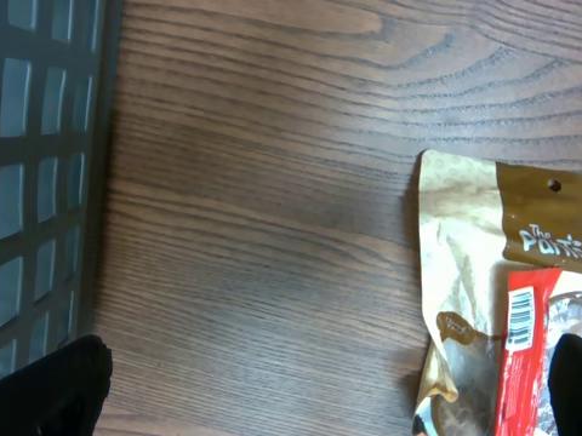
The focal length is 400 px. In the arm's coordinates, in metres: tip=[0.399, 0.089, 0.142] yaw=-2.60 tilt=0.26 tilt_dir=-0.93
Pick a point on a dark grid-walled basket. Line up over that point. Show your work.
Dark grid-walled basket: pixel (24, 50)
Spot straight below the gripper: (326, 226)
Offset right in the image ≈ -0.106 m
Offset up in the image ≈ 0.082 m
Image right, in the arm's axes = (cos(yaw), sin(yaw)) = (cos(-2.60), sin(-2.60)) = (-0.857, -0.516)
Image up, in the arm's axes = (-sin(yaw), cos(yaw)) = (0.516, -0.857)
Move = offset right × image right + offset up × image up = -0.106 × (-0.857, -0.516) + 0.082 × (0.516, -0.857) = (0.133, -0.016) m
Goal = tip + move = (0.399, 0.089) + (0.133, -0.016) = (0.532, 0.073) m
Distance to move = √(0.133² + (-0.016)²) = 0.134 m
Lined up before the move (within 0.02 m)? 0.134 ≥ 0.02, so no
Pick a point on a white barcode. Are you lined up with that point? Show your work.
White barcode: pixel (520, 297)
Spot straight below the gripper: (326, 226)
Offset right in the image ≈ 0.100 m
Offset up in the image ≈ -0.025 m
Image right, in the arm's axes = (cos(yaw), sin(yaw)) = (cos(-2.60), sin(-2.60)) = (-0.857, -0.516)
Image up, in the arm's axes = (-sin(yaw), cos(yaw)) = (0.516, -0.857)
Move = offset right × image right + offset up × image up = 0.100 × (-0.857, -0.516) + (-0.025) × (0.516, -0.857) = (-0.099, -0.030) m
Goal = tip + move = (0.399, 0.089) + (-0.099, -0.030) = (0.300, 0.059) m
Distance to move = √((-0.099)² + (-0.030)²) = 0.103 m
Lined up (within 0.02 m)? 0.103 ≥ 0.02, so no
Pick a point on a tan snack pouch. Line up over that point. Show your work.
Tan snack pouch: pixel (512, 217)
Spot straight below the gripper: (326, 226)
Offset right in the image ≈ 0.102 m
Offset up in the image ≈ 0.012 m
Image right, in the arm's axes = (cos(yaw), sin(yaw)) = (cos(-2.60), sin(-2.60)) = (-0.857, -0.516)
Image up, in the arm's axes = (-sin(yaw), cos(yaw)) = (0.516, -0.857)
Move = offset right × image right + offset up × image up = 0.102 × (-0.857, -0.516) + 0.012 × (0.516, -0.857) = (-0.081, -0.063) m
Goal = tip + move = (0.399, 0.089) + (-0.081, -0.063) = (0.318, 0.026) m
Distance to move = √((-0.081)² + (-0.063)²) = 0.103 m
Lined up before the move (within 0.02 m)? 0.103 ≥ 0.02, so no
